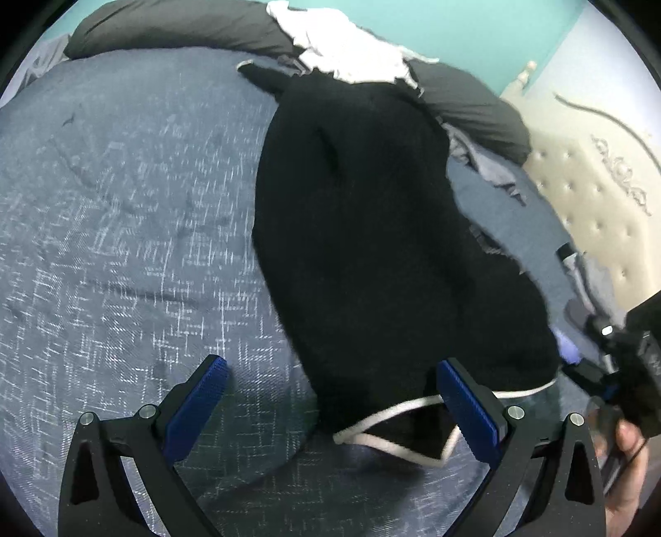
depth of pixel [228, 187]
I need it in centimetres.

Around 18 centimetres.

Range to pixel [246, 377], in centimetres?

Around 12 centimetres.

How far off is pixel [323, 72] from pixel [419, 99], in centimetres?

Around 26 centimetres.

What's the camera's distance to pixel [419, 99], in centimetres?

Around 50 centimetres.

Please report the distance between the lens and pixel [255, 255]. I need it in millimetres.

Around 160 millimetres.

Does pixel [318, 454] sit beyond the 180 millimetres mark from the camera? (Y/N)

N.

